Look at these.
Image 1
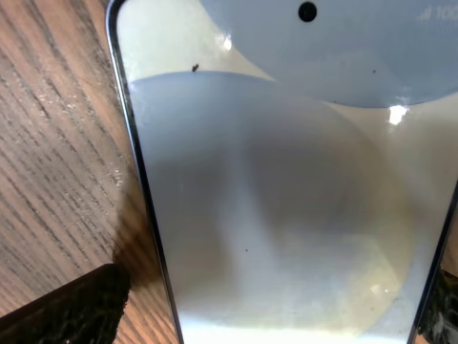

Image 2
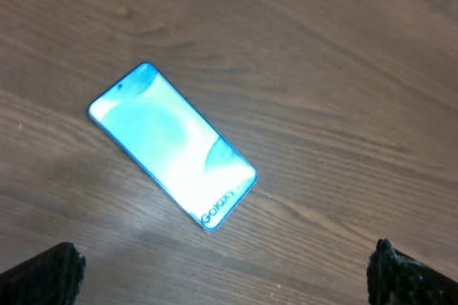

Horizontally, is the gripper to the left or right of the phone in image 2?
right
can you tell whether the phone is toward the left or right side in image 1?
right
